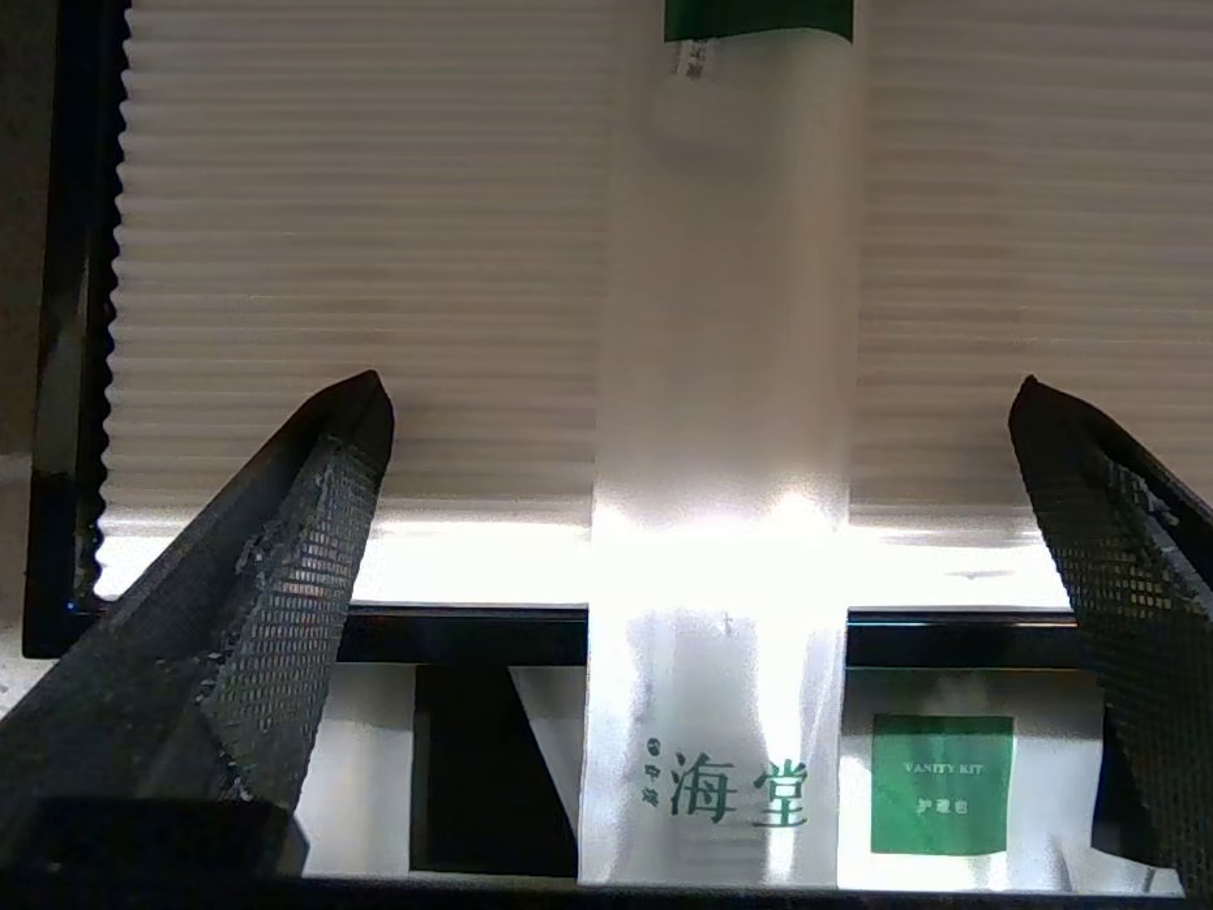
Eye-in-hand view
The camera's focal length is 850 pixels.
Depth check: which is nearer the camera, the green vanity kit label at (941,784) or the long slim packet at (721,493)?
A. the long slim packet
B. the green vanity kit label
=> A
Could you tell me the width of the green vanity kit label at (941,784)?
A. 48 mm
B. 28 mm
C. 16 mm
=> B
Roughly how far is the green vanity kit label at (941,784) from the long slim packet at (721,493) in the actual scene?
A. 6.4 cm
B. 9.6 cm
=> B
